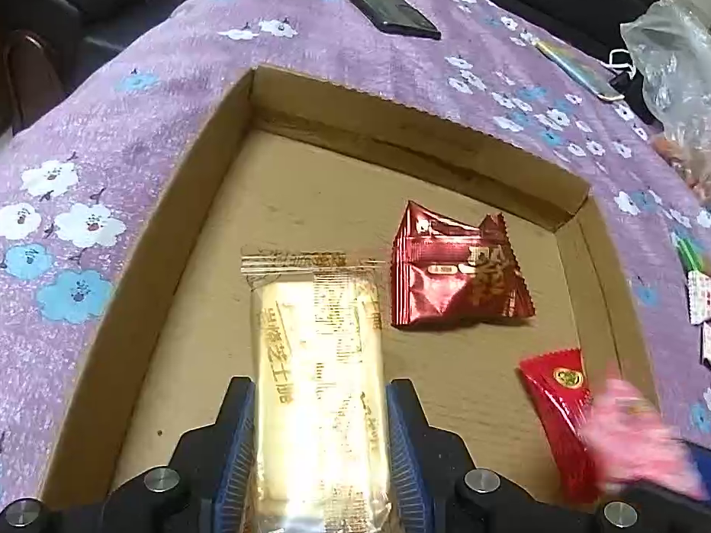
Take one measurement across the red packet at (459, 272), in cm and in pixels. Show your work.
Actual span ≈ 4.1 cm
Edge pixels: (456, 221), (463, 319)
Span in the image = √((463 - 456)² + (319 - 221)²) = 98 px
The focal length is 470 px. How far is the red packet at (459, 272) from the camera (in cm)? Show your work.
Depth = focal length × actual span / span in the image = 470 × 4.1 / 98 = 19.7 cm
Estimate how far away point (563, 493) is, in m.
0.159
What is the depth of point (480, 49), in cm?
42.1
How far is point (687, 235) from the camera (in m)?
0.328
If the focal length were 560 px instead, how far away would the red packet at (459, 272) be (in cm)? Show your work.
Depth = focal length × actual span / span in the image = 560 × 4.1 / 98 = 23.4 cm
